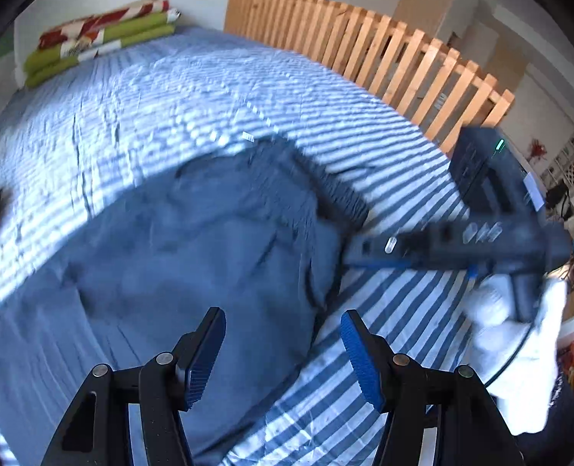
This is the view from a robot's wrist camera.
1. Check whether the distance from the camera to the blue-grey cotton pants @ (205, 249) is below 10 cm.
no
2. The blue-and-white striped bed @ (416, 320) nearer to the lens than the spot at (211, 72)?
yes
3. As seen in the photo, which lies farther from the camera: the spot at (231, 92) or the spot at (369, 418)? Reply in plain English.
Comparing the spot at (369, 418) and the spot at (231, 92), the more distant object is the spot at (231, 92).
